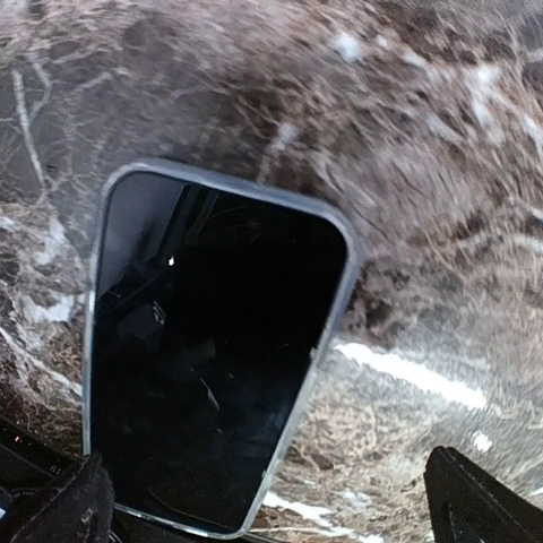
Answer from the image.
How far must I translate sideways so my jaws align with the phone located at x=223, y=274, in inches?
0.5 in left
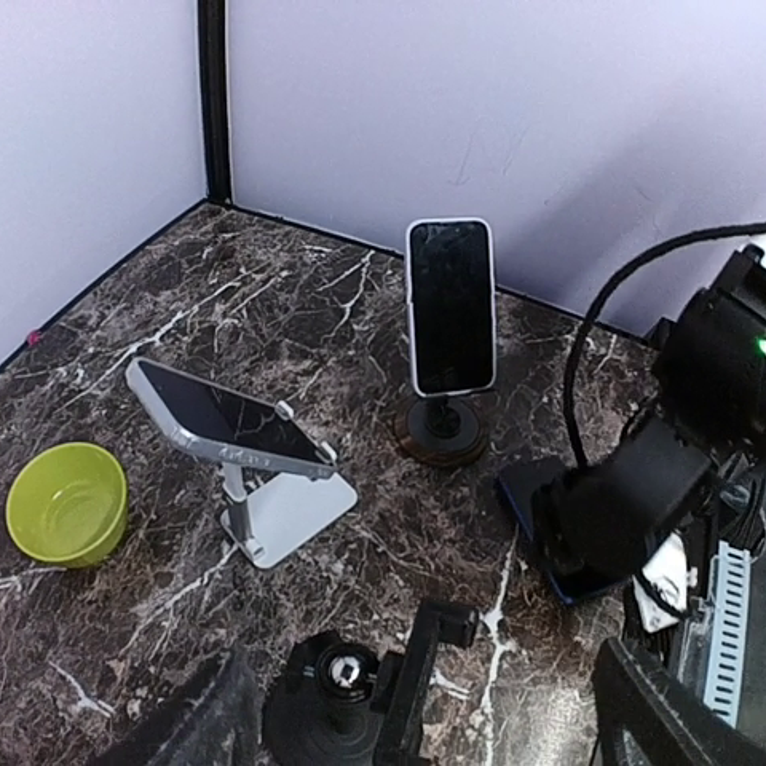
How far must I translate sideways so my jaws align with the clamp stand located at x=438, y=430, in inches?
0.6 in right
